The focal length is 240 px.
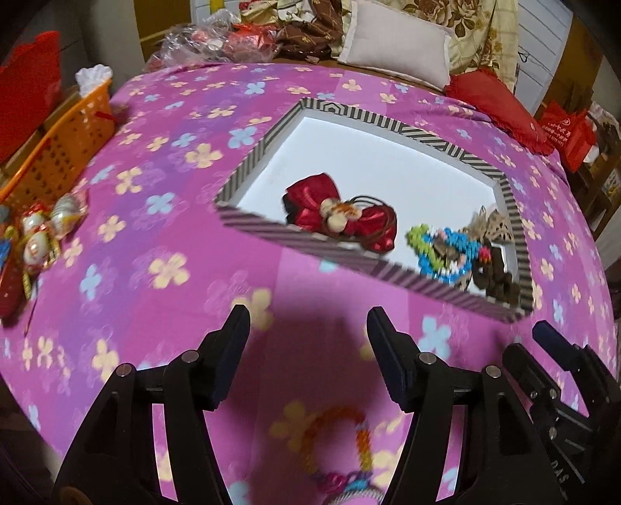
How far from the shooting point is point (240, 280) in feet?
0.649

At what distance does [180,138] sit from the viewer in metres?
0.298

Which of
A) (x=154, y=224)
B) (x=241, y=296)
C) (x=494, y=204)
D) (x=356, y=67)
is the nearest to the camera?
(x=241, y=296)

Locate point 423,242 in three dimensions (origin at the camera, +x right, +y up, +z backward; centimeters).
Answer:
(11.0, 1.1, -20.8)

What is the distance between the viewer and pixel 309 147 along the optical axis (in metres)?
0.285

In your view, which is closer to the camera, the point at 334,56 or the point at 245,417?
the point at 245,417

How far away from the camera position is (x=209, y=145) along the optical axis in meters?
0.269

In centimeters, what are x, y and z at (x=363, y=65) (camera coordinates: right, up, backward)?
(18.8, 62.6, -59.5)

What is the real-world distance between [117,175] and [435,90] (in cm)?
91.2

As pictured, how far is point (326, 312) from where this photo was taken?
0.620ft

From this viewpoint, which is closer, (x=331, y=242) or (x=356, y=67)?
(x=331, y=242)

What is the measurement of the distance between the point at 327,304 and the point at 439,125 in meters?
0.424

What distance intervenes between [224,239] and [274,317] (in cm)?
8.9

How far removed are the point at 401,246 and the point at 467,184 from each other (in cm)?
17.7

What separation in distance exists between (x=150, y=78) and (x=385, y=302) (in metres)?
0.770

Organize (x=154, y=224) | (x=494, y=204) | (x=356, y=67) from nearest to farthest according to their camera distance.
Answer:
(x=154, y=224) → (x=494, y=204) → (x=356, y=67)

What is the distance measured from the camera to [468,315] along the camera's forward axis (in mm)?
192

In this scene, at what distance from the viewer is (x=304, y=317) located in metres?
0.186

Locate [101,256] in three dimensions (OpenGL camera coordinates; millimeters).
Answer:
(-232, -2, -197)

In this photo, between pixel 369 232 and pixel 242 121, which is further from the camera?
pixel 242 121

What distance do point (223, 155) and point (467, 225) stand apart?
1.047 feet

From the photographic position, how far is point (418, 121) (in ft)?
1.182

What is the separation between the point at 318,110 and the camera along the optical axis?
30.8cm
